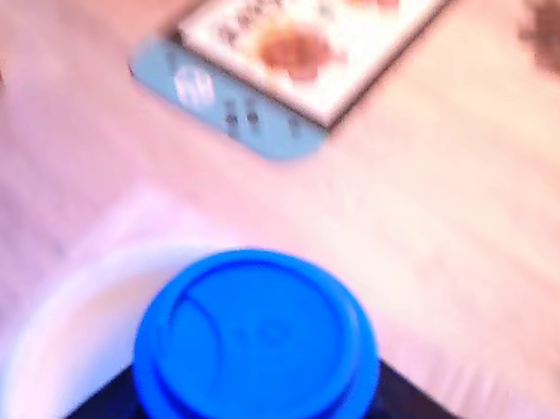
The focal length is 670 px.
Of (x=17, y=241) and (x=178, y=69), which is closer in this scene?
(x=17, y=241)

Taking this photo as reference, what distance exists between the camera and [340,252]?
1.180 m

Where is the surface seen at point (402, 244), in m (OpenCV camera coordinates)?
(0.214, 0.062, 1.211)

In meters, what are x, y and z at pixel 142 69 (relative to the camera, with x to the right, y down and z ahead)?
(-0.279, -0.286, 1.359)

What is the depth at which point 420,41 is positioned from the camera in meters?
1.548

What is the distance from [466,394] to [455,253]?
999mm

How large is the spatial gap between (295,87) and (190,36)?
0.257 m

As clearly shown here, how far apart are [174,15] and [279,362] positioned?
1.465m

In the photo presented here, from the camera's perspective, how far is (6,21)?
1.383m

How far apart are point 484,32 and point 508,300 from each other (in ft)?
2.315

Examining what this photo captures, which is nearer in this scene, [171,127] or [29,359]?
[29,359]

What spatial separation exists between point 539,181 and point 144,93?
2.584 feet

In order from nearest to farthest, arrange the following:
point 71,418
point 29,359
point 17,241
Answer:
point 71,418
point 29,359
point 17,241

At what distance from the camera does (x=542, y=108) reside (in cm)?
147.6

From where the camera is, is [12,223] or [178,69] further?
[178,69]

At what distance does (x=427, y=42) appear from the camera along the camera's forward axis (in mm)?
1547

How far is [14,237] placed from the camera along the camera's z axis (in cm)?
109.2

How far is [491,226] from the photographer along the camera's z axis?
4.155 ft

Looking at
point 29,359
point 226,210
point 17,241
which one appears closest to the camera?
point 29,359

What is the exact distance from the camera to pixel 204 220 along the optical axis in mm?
280

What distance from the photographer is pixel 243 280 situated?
0.106 metres

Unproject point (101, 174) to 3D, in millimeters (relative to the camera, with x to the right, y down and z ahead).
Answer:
(-322, -63, 1194)

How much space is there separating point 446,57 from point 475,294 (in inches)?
23.46
